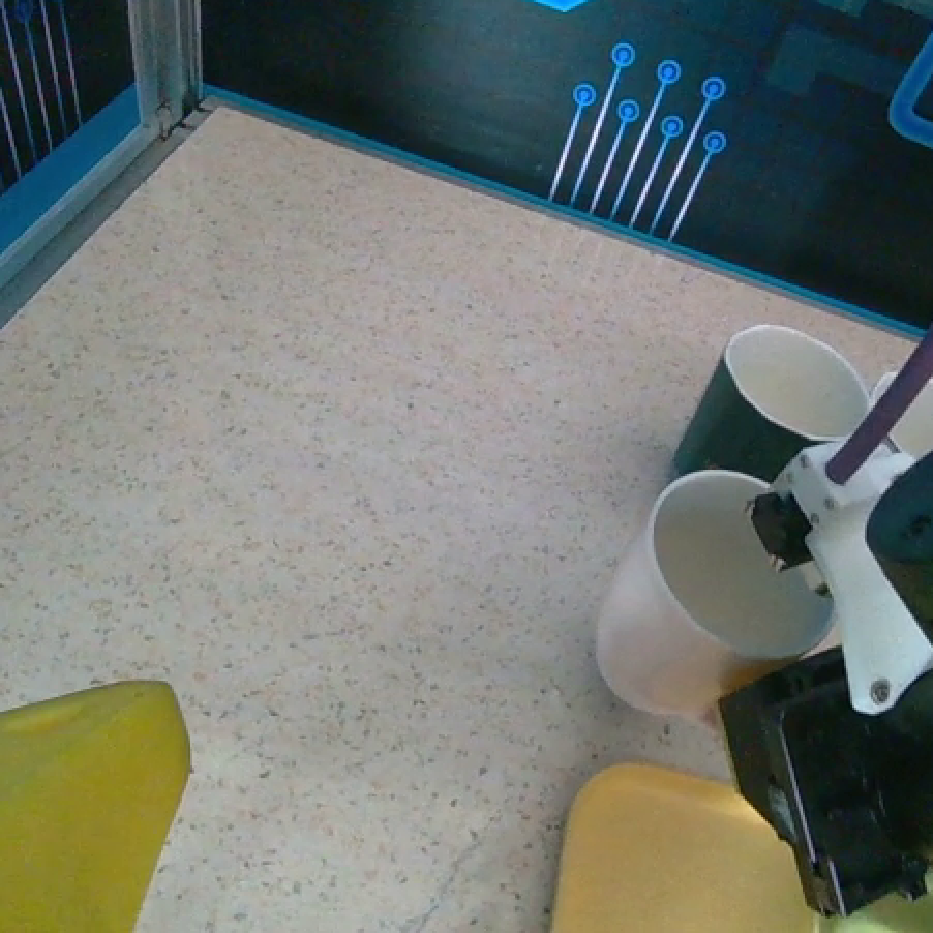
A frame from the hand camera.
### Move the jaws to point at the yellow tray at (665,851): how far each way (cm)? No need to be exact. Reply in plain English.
Jog 4 cm to the right and 25 cm down.

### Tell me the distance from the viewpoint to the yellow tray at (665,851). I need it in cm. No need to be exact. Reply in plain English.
35 cm or so.

